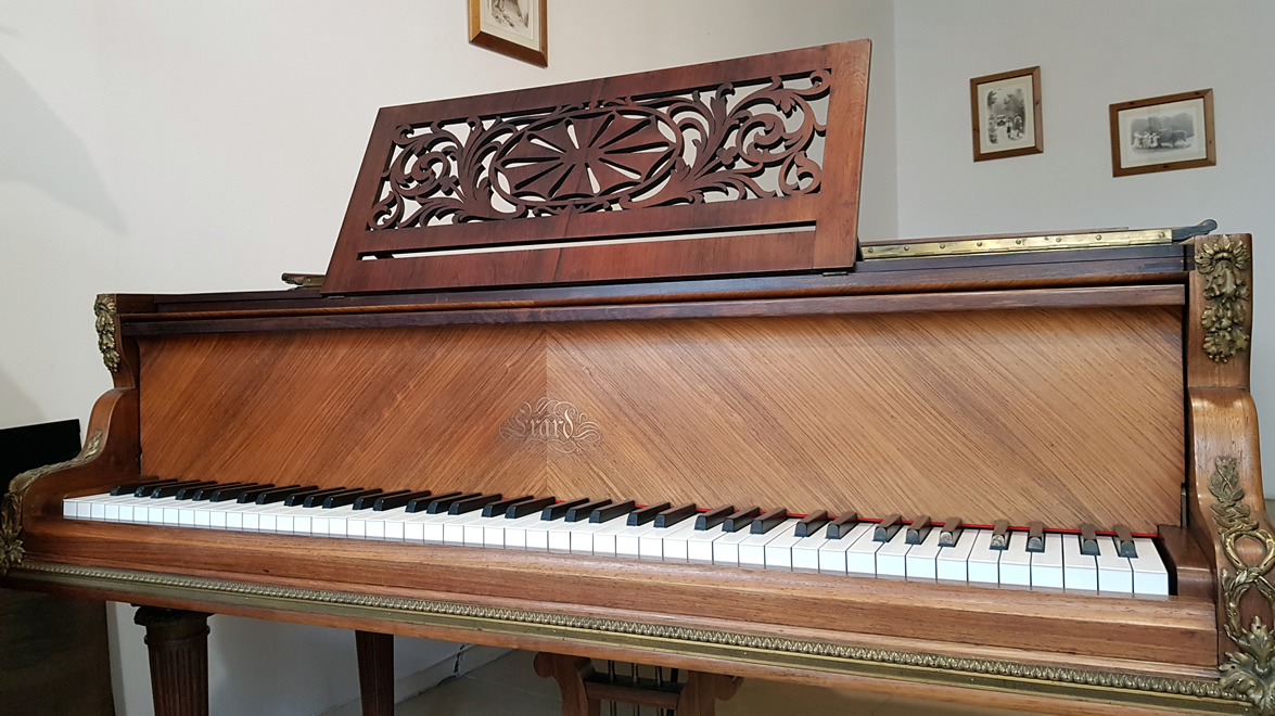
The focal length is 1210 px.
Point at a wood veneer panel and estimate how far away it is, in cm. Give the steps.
Position in the image: (705, 414)
Edge pixels: (147, 407), (1180, 414)
Apparent size = √((1180 - 147)² + (414 - 407)²) = 1033 px
True size ≈ 108.4 cm
Depth = focal length × true size / apparent size = 1210 × 108.4 / 1033 = 127.0 cm
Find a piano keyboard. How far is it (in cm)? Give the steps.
Position in the image: (660, 533)
Edge pixels: (63, 502), (1164, 571)
Apparent size = √((1164 - 63)² + (571 - 502)²) = 1103 px
True size ≈ 105.9 cm
Depth = focal length × true size / apparent size = 1210 × 105.9 / 1103 = 116.2 cm
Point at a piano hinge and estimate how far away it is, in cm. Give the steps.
Position in the image: (1035, 242)
Edge pixels: (865, 253), (1216, 227)
Apparent size = √((1216 - 865)² + (253 - 227)²) = 352 px
True size ≈ 34.3 cm
Depth = focal length × true size / apparent size = 1210 × 34.3 / 352 = 117.9 cm
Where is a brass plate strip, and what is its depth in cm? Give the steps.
Position in the image: (662, 641)
Edge pixels: (20, 570), (1242, 703)
Apparent size = √((1242 - 20)² + (703 - 570)²) = 1229 px
True size ≈ 110.9 cm
Depth = focal length × true size / apparent size = 1210 × 110.9 / 1229 = 109.2 cm
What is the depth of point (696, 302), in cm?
126.4
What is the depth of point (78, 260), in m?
1.841
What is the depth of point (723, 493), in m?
1.273
